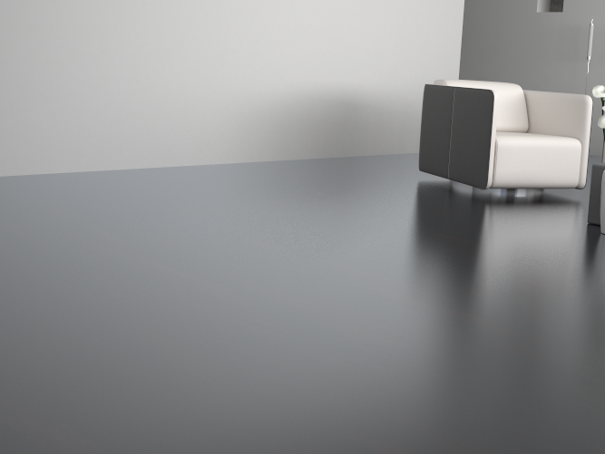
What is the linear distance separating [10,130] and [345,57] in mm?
2835

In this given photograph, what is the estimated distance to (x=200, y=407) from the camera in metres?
1.74

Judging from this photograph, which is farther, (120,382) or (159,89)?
(159,89)

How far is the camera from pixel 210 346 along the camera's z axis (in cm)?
210

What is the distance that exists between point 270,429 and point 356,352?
49 centimetres

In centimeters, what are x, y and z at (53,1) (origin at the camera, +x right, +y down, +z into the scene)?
(-145, -131, 460)

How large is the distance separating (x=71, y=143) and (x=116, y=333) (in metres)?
2.97

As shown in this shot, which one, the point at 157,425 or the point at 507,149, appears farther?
the point at 507,149

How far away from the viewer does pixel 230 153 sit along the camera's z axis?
18.9 feet

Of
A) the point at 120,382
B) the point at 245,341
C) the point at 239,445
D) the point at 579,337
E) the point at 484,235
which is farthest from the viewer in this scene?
the point at 484,235

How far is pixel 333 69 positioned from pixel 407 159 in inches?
39.9

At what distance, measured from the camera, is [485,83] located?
5.43 m

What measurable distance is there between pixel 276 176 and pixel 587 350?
3.26 meters

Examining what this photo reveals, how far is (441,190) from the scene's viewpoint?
5.02 meters

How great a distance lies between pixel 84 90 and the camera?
4863 mm

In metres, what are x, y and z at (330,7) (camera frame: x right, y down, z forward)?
(0.22, -1.74, 6.19)

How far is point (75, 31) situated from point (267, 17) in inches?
60.5

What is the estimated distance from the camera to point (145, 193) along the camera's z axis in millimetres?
4318

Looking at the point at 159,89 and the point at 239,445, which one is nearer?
the point at 239,445

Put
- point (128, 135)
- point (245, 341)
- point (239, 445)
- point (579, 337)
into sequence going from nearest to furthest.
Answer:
point (239, 445) < point (245, 341) < point (579, 337) < point (128, 135)

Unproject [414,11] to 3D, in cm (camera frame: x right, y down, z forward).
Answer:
(99, -192, 693)

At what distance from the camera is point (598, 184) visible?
13.4ft

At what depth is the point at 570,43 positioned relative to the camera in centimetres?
818
